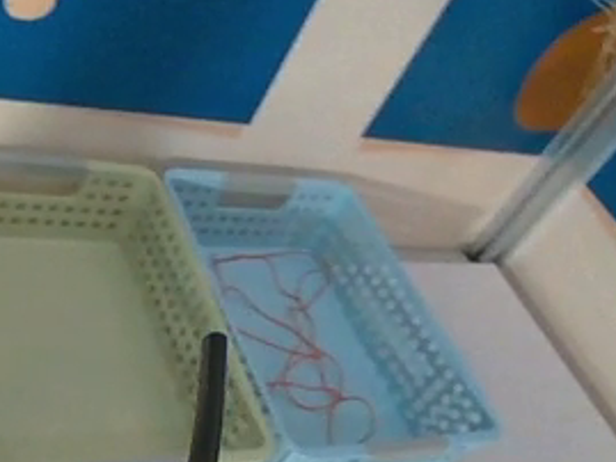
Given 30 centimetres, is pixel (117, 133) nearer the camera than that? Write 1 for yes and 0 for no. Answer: 0
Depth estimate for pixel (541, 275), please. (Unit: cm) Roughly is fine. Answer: 107
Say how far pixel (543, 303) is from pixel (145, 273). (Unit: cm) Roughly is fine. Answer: 51
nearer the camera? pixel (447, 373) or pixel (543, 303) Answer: pixel (447, 373)
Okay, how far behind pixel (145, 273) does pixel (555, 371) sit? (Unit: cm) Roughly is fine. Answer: 22
